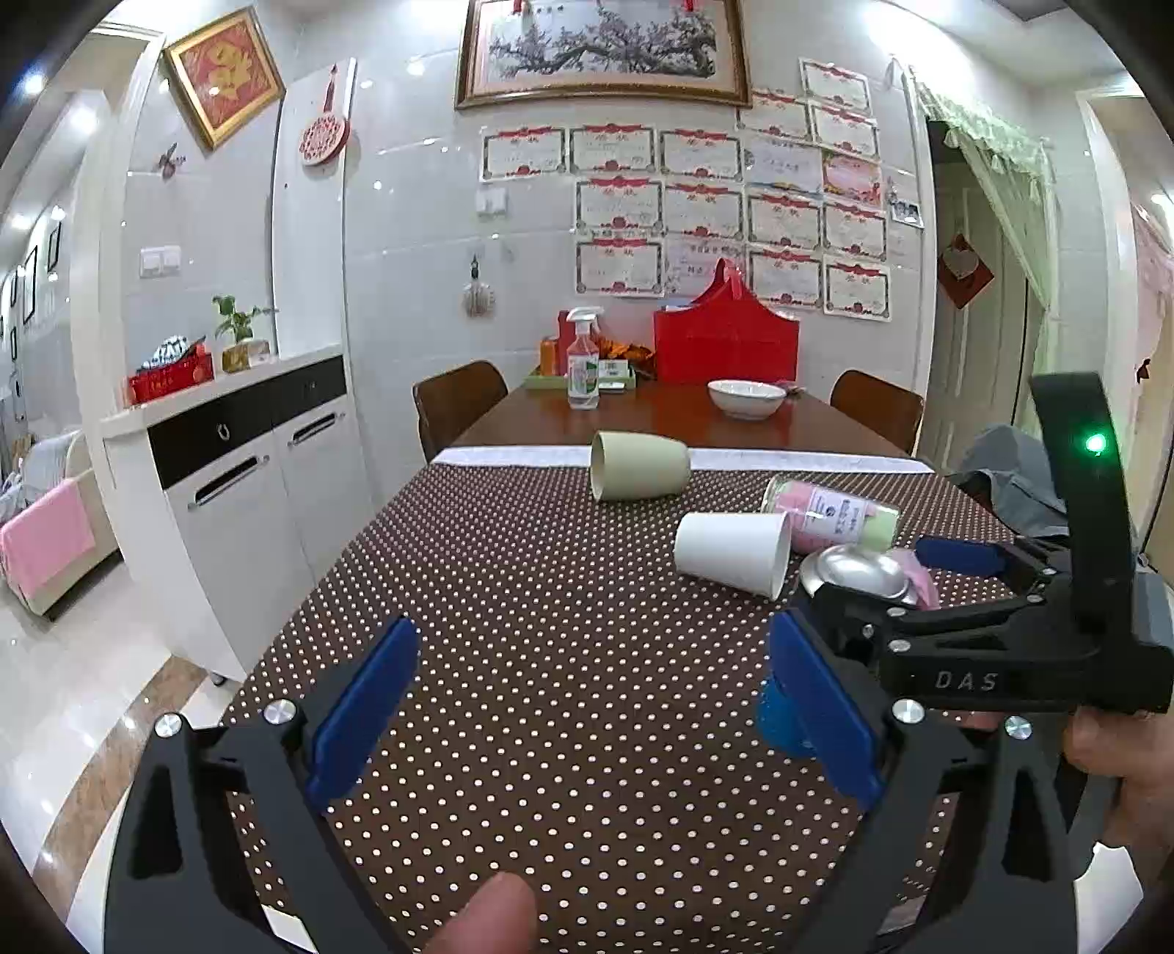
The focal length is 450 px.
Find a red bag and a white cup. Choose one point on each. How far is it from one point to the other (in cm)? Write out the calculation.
Red bag: at (727, 336), depth ≈ 116.3 cm
White cup: at (743, 551), depth ≈ 33.3 cm
Offset across the image ≈ 54.2 cm
Depth offset = 116.3 - 33.3 = 83.0 cm
Straight-line distance = √(offset across the image² + depth offset²) = √(54.2² + 83.0²) = 99.1 cm
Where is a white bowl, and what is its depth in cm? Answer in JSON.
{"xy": [743, 398], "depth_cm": 84.8}
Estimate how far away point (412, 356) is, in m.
1.429
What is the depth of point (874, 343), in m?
1.311
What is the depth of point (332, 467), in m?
1.372
